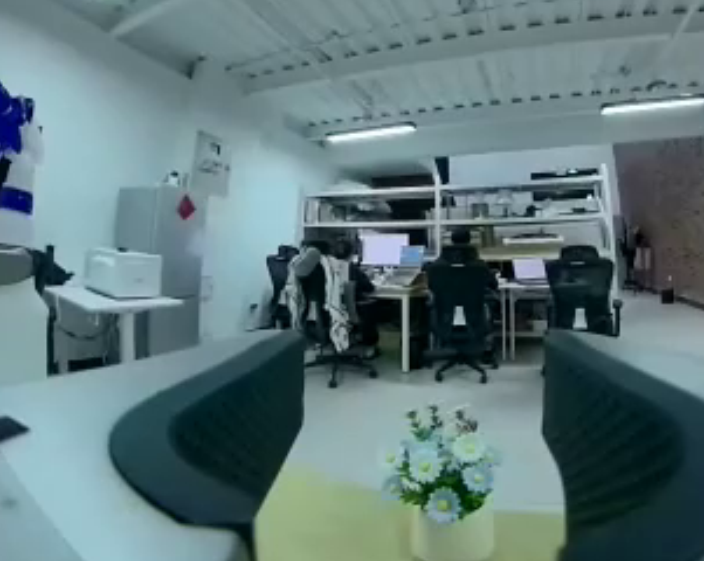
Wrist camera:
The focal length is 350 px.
distance camera to the flower pot near (445, 480)	1.2 ft.
the spot at (190, 223) depth (from camera)	9.1 ft.
spatial distance the flower pot near (445, 480) to the spot at (190, 223)	9.3 ft.
camera depth of the spot at (108, 29)	7.3 ft.
nearer item, the spot at (190, 141) vs the spot at (457, 218)	The spot at (190, 141).
the spot at (494, 115) depth from viewpoint	11.5 ft.
distance from camera to the spot at (136, 213)	8.5 ft.
the spot at (663, 61) observed depth	6.4 ft.
